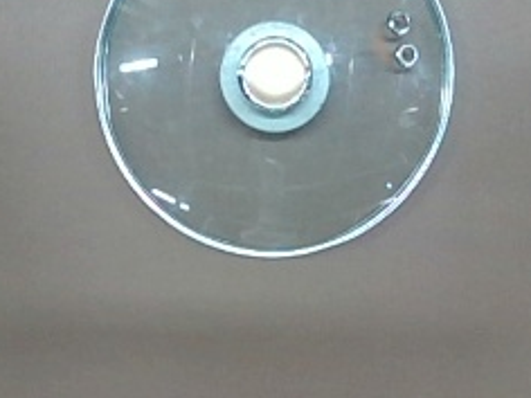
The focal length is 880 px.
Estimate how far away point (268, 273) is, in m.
0.612
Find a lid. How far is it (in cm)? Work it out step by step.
Pixel: (273, 50)
Opposite edges: (95, 75), (451, 75)
Size in the image = 451 - 95 = 356 px
True size ≈ 24.1 cm
Depth = focal length * true size / size in the image = 880 * 24.1 / 356 = 59.6 cm
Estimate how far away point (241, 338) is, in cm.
61.9
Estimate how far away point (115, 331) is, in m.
0.620
